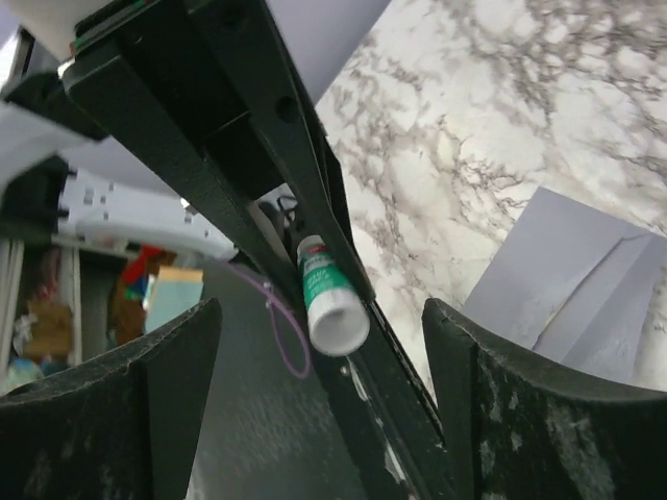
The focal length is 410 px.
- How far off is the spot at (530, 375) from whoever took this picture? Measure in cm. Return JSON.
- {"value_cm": 7.7}
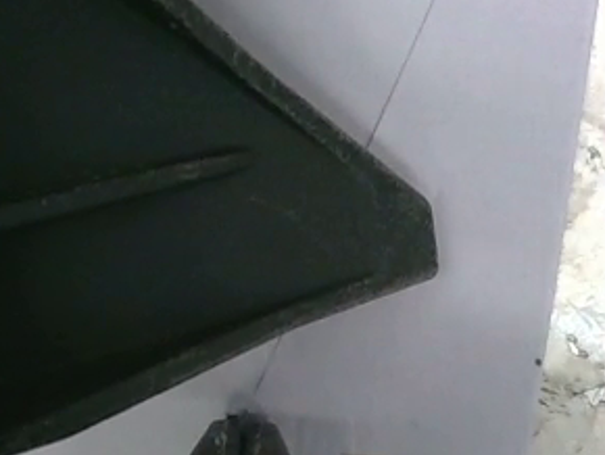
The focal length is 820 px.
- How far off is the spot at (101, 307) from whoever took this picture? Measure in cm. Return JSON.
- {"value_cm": 9.9}
